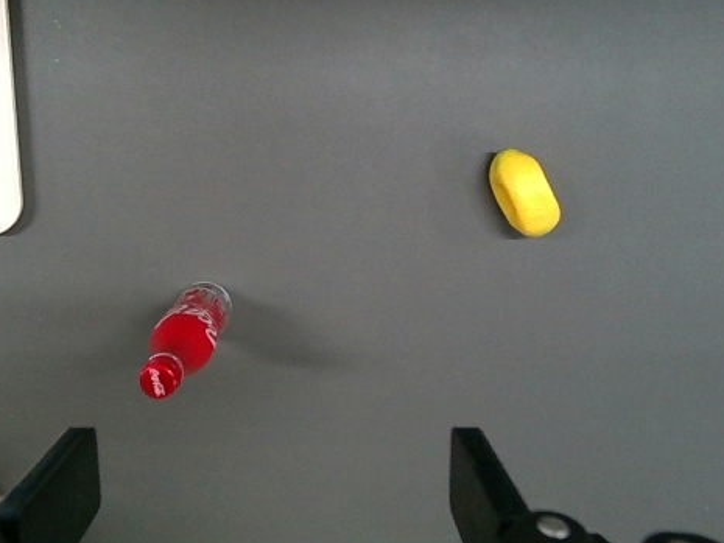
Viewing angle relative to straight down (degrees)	14
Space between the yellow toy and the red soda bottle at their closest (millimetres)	266
